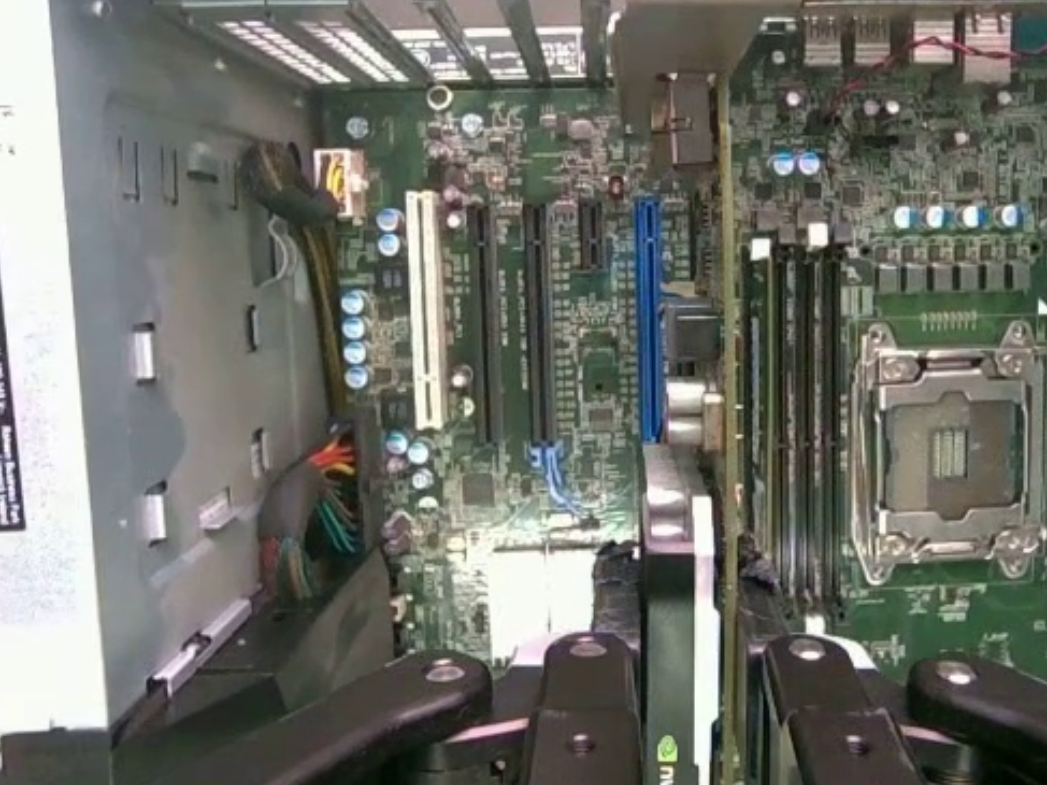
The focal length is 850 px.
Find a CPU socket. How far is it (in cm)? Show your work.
Position in the image: (947, 463)
Edges: (944, 350), (948, 561)
Size in pixels = sqrt((948 - 944)^2 + (561 - 350)^2) = 211 px
Real size ≈ 8.3 cm
Depth = focal length * real size / size in pixels = 850 * 8.3 / 211 = 33.4 cm
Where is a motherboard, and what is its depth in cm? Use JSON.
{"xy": [951, 244], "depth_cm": 32.3}
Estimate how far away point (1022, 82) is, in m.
0.321
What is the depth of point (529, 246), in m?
0.315
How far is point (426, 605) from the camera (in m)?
0.326
